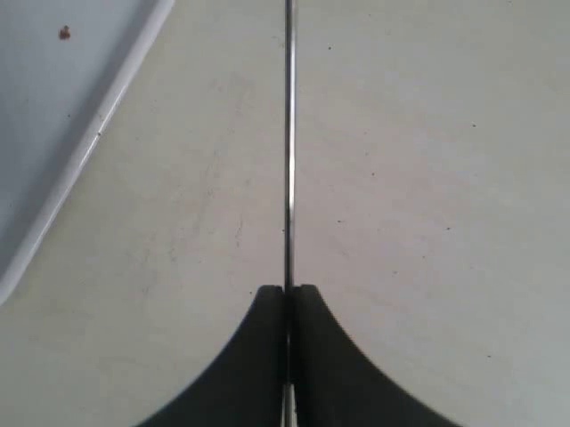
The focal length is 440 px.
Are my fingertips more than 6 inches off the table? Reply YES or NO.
NO

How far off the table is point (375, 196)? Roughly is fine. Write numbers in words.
Zero inches

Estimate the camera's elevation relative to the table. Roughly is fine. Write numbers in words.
Eight inches

